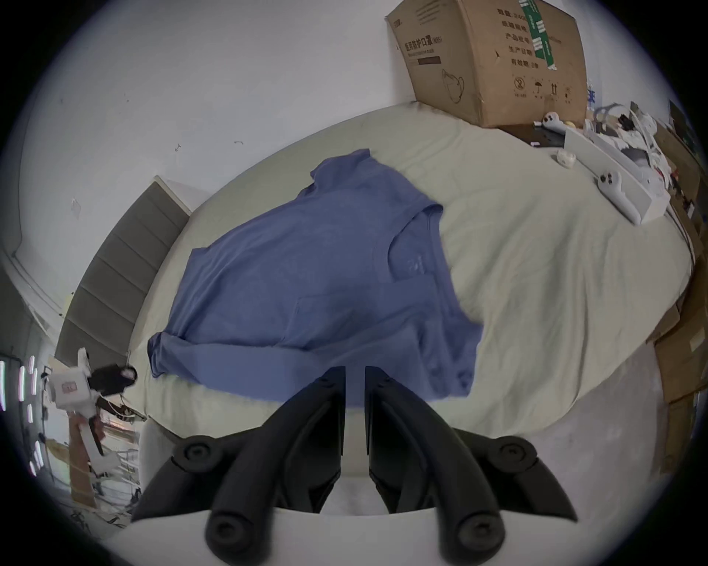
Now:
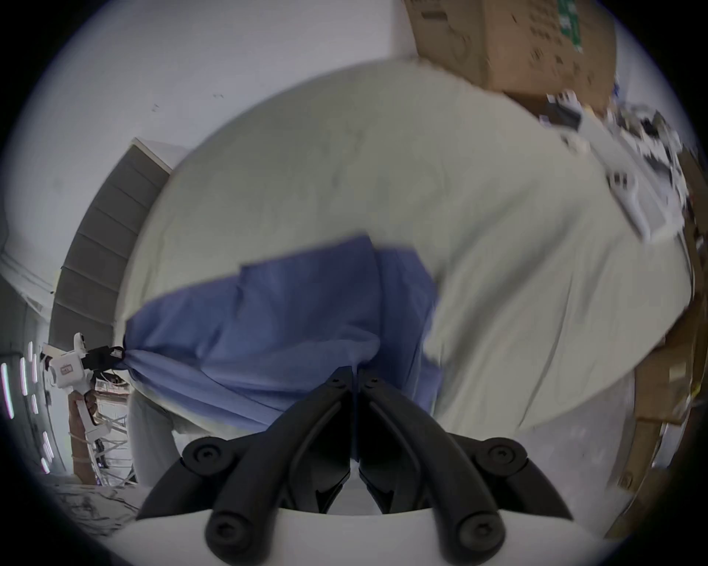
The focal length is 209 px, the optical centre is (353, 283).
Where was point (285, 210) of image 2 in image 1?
[329, 244]
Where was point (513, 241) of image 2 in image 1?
[533, 251]
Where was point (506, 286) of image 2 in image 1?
[535, 286]
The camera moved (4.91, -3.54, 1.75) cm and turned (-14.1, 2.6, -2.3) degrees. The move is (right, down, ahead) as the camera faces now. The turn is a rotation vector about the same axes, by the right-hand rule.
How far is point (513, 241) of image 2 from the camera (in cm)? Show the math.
Match in image 1: (533, 251)
Lens distortion: too large to triangulate
Depth: about 16.9 cm
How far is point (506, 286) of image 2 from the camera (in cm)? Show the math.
Match in image 1: (535, 286)
Lens distortion: too large to triangulate
Depth: about 15.7 cm
